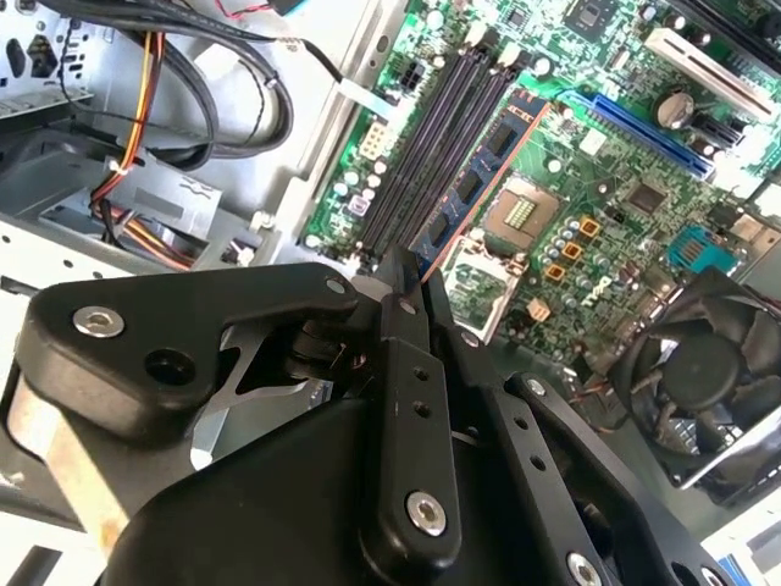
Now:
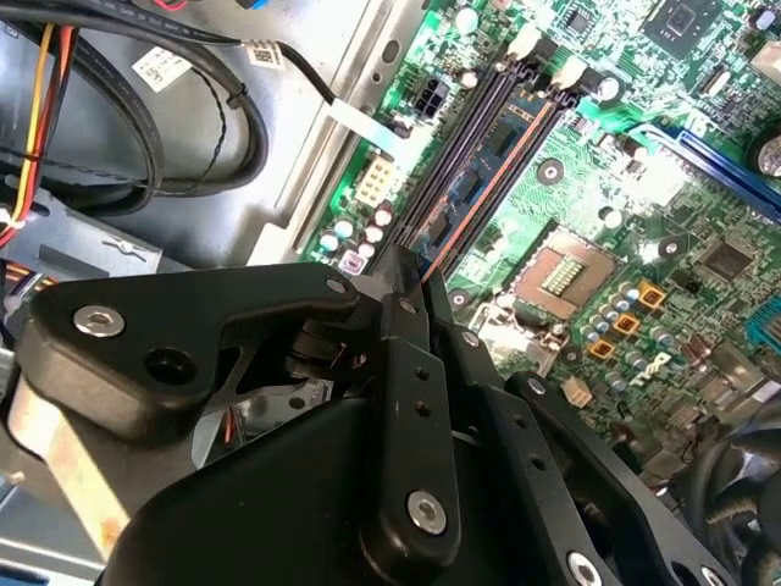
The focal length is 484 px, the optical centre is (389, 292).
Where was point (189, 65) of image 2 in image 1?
[238, 57]
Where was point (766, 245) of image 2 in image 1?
[675, 185]
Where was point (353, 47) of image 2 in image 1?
[355, 41]
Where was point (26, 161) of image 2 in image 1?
[135, 124]
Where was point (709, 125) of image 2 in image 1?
[620, 91]
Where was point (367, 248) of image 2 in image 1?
[369, 192]
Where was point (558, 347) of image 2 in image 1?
[520, 271]
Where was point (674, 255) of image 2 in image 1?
[605, 194]
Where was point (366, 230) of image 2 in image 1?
[368, 178]
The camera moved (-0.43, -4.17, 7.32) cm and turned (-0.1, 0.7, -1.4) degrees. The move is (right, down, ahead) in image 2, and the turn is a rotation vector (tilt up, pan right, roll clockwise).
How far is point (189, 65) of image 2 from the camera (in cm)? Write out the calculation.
In image 1: (238, 57)
Lens distortion: small
Without the rotation = (238, 57) rotated by (0.1, -0.7, 1.4) degrees = (237, 51)
Shift in x = 237 - 189 = 48 px
Pixels from centre = 237 - 389 = -152 px
Depth = (focal length * move right - pixels from centre * move ahead) / shift = (484 * (-0.43) - (-152) * 7.32) / 48 = (-208.12 - (-1112.64)) / 48 = 904.52 / 48 = 18.8 cm
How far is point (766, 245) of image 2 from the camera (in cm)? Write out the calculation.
In image 1: (675, 185)
Lens distortion: small
Without the rotation = (675, 185) rotated by (0.1, -0.7, 1.4) degrees = (670, 192)
Shift in x = 670 - 766 = -96 px
Pixels from centre = 670 - 389 = 281 px
Depth = (focal length * move right - pixels from centre * move ahead) / shift = (484 * (-0.43) - 281 * 7.32) / (-96) = (-208.12 - 2056.92) / (-96) = -2265.04 / (-96) = 23.6 cm
